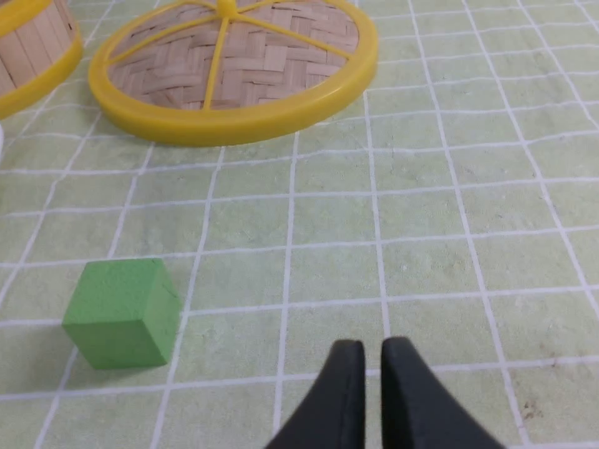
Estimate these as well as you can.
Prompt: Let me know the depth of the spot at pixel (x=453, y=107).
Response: I'd estimate 38.5 centimeters.

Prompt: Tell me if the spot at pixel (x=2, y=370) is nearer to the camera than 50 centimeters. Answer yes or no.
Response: Yes

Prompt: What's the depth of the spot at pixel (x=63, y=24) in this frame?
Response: Roughly 47.5 centimeters.

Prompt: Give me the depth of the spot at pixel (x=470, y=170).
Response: Somewhere near 33.4 centimeters.

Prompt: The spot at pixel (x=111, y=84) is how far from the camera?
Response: Somewhere near 42.4 centimeters.

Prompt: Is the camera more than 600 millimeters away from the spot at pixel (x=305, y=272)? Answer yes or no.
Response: No

